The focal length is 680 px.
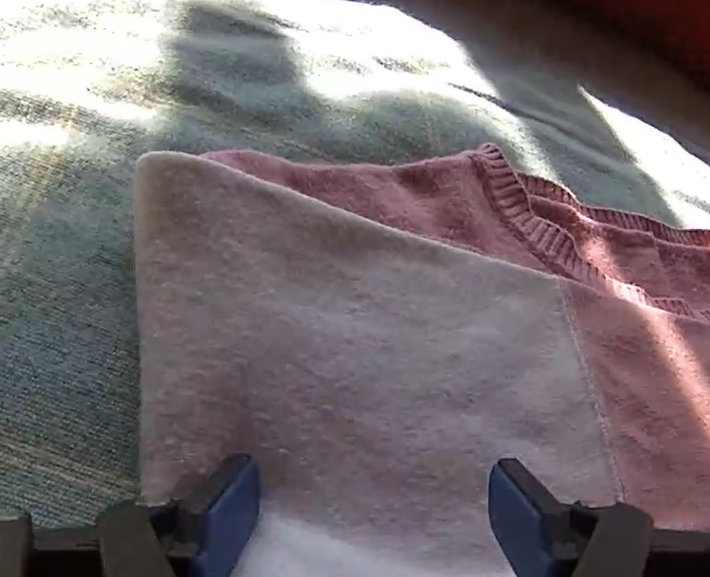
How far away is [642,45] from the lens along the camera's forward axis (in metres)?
0.596

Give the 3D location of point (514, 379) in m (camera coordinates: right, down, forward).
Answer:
(0.053, 0.030, 0.218)

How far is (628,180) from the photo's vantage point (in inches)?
15.13

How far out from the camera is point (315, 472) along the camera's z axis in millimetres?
166

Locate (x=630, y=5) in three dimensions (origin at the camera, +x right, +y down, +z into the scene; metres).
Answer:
(0.249, -0.260, 0.541)

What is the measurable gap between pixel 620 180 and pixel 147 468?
329mm

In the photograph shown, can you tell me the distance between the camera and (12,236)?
0.580ft

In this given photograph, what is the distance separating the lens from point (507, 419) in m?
0.207

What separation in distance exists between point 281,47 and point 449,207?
4.66 inches

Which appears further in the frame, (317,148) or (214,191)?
(317,148)

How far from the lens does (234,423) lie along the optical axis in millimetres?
164

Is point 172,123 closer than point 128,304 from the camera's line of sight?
No

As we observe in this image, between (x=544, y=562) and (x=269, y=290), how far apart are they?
0.399 ft

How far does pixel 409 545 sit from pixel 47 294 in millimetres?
117

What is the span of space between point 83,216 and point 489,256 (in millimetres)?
150

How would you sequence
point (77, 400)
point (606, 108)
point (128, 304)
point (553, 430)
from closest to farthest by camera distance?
point (77, 400) → point (128, 304) → point (553, 430) → point (606, 108)

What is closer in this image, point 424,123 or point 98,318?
point 98,318

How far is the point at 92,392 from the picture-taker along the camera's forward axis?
159 mm

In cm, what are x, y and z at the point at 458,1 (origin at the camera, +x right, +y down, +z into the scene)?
(7.2, -20.4, 44.4)

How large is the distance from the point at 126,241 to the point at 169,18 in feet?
0.465

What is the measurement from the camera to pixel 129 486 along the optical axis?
149 mm

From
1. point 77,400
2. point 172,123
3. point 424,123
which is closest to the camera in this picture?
point 77,400

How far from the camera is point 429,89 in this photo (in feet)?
1.118
